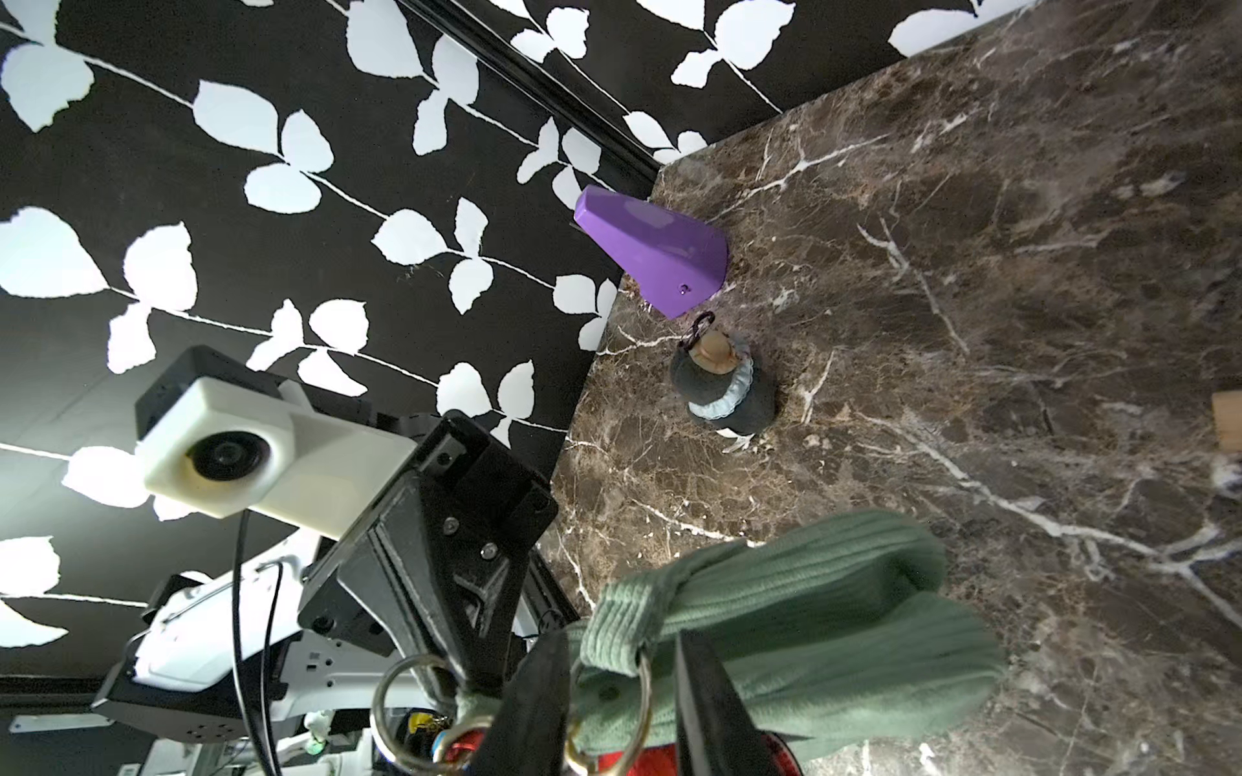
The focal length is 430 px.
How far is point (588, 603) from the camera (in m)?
0.62
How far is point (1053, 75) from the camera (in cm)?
32.4
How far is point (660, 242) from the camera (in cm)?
53.7
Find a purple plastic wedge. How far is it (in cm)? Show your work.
Pixel: (675, 251)
Edge pixels: (619, 193), (710, 296)
Span in the image = sqrt((710 - 619)^2 + (296 - 193)^2) = 137 px
True span ≈ 16.8 cm
Distance = focal length * true span / span in the image = 430 * 16.8 / 137 = 52.7 cm
